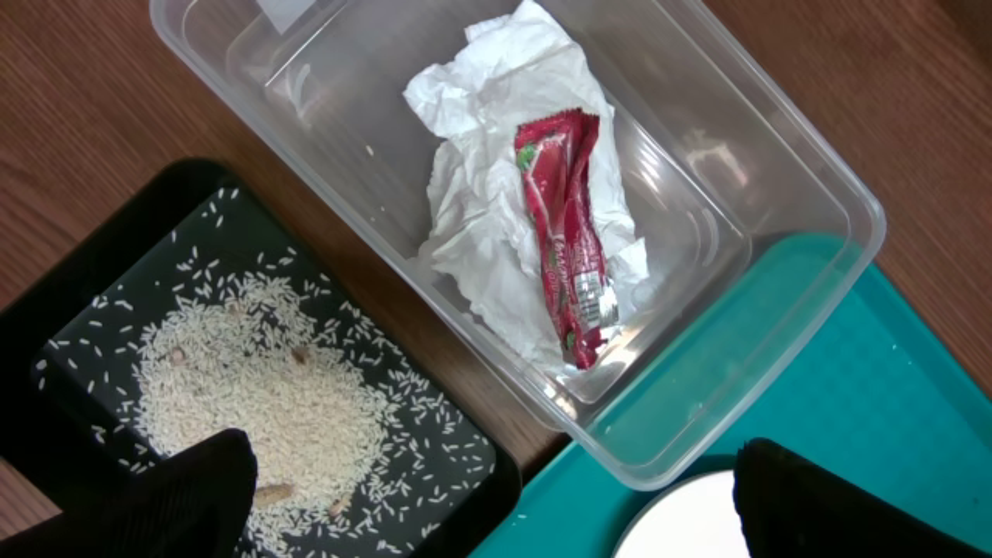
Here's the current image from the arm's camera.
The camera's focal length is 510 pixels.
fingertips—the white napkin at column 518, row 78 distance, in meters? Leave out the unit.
0.246
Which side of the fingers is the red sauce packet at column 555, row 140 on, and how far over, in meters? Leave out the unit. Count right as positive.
0.031
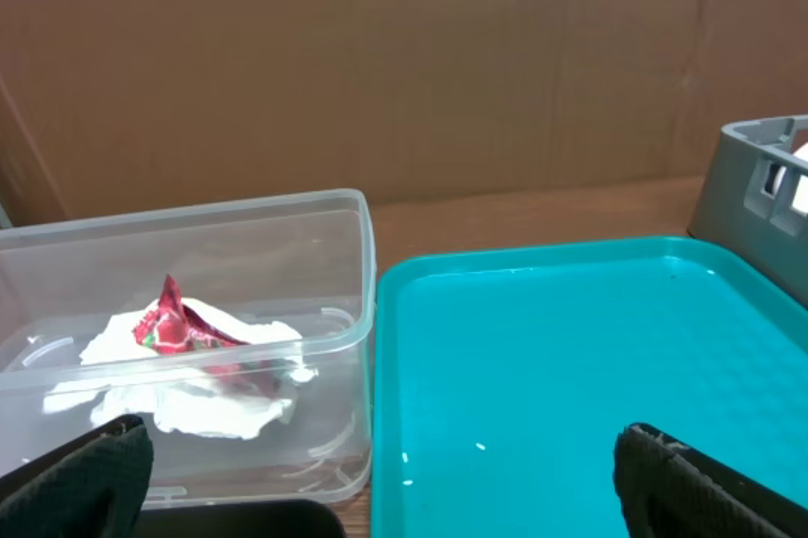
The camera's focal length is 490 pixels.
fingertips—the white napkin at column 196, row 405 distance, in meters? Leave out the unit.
0.195
